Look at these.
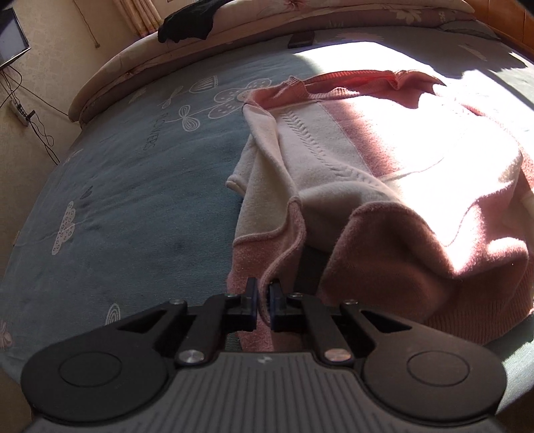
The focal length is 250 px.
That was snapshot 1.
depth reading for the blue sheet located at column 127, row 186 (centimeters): 38.7
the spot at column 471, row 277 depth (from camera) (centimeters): 14.3
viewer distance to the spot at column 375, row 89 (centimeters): 34.3
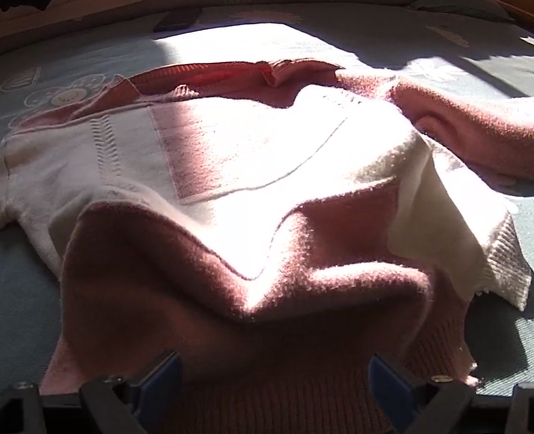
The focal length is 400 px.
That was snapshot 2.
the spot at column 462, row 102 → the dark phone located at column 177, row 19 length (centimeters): 65.9
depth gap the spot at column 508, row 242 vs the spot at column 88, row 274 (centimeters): 6.4
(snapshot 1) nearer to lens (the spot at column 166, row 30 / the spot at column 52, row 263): spot at column 52, row 263
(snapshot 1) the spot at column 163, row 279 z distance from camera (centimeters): 26.0
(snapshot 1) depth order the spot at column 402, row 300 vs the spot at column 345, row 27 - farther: spot at column 345, row 27
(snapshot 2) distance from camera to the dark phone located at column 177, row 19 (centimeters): 78.3
